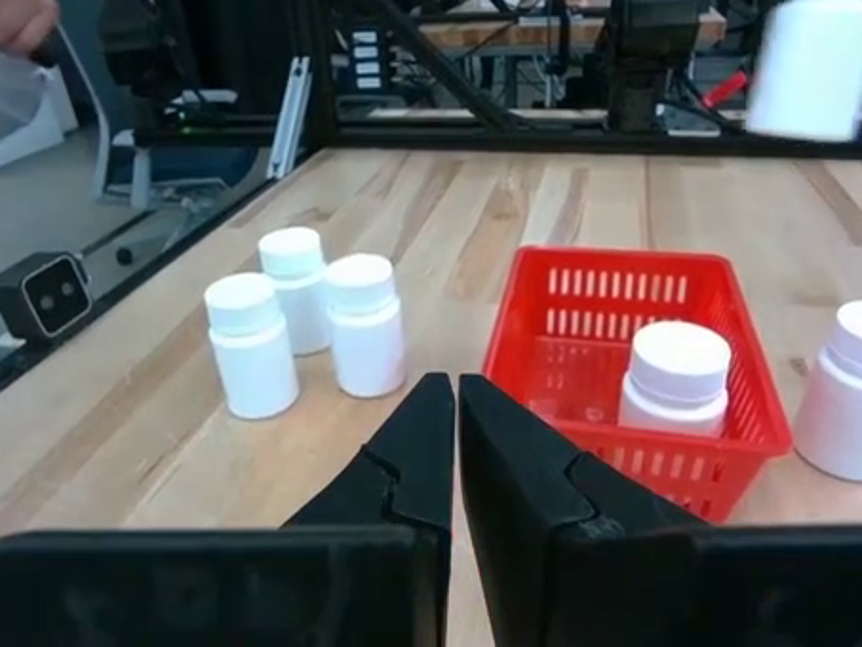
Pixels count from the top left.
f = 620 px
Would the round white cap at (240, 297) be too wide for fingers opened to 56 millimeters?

No.

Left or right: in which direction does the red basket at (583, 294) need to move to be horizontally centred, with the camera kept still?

Left.

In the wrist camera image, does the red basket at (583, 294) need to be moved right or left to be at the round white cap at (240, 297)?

Left.

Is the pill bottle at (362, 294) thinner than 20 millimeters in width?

No.

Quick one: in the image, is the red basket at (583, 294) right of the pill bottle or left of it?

Right.

